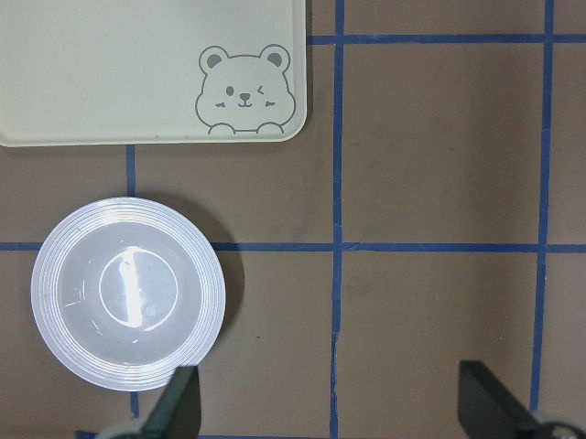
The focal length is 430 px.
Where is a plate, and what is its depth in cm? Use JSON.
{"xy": [129, 290], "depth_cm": 50.7}
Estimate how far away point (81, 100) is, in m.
0.497
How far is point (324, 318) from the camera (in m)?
0.507
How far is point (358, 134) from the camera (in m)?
0.491
